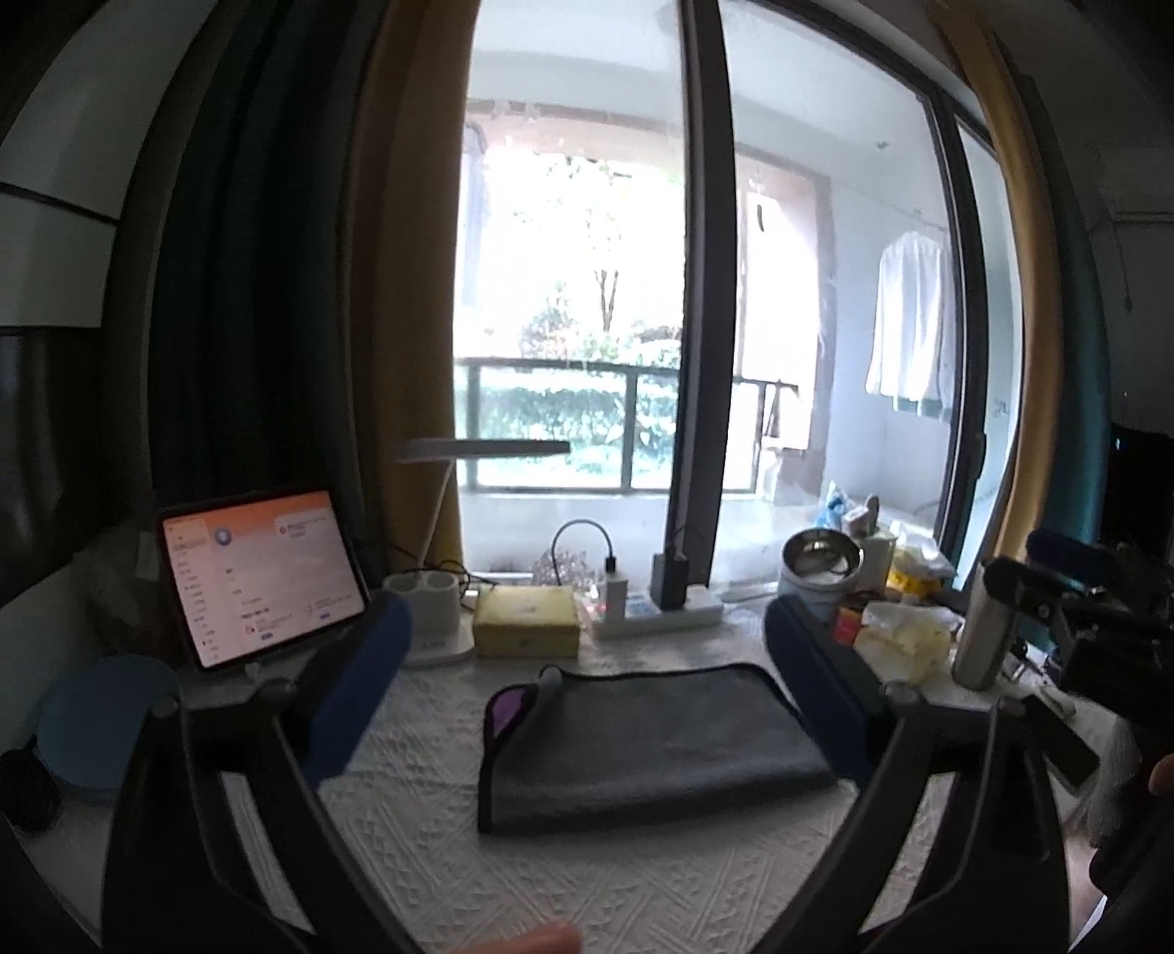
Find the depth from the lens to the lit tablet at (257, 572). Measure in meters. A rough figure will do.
The depth is 0.39 meters.

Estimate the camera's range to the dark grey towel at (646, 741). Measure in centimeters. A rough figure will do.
It's roughly 35 centimeters from the lens.

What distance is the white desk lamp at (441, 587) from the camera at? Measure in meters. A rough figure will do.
Looks like 0.51 meters.

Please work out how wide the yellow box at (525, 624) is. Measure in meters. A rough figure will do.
I'd put it at 0.12 meters.

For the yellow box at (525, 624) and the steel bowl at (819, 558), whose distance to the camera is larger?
Looks like the steel bowl.

